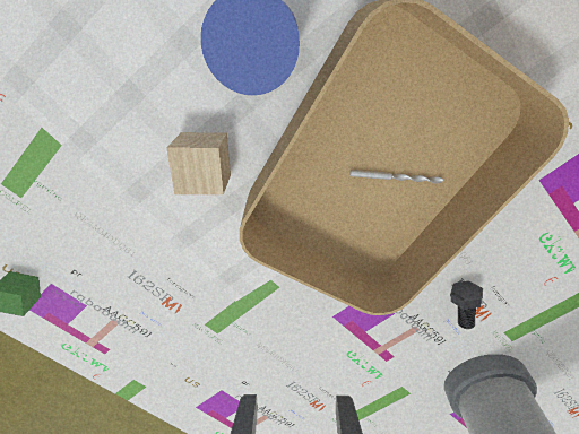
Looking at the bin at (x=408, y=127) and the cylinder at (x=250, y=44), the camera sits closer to the cylinder.
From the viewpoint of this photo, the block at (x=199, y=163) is 252 millimetres away.
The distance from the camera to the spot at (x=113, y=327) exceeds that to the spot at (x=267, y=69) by 203 millimetres.
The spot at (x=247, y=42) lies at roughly 172 millimetres from the camera.
